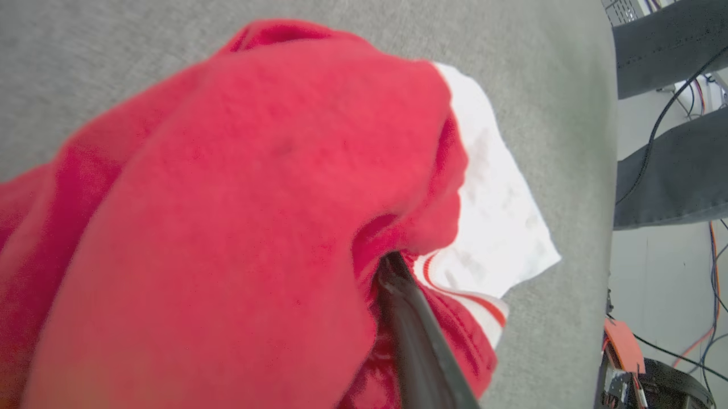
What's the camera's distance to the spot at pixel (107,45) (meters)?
0.089
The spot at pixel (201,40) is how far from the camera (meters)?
0.099
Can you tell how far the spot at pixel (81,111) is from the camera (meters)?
0.084
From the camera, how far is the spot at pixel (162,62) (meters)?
0.093
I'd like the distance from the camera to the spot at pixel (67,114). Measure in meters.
0.082
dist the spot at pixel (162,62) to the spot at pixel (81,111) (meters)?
0.029
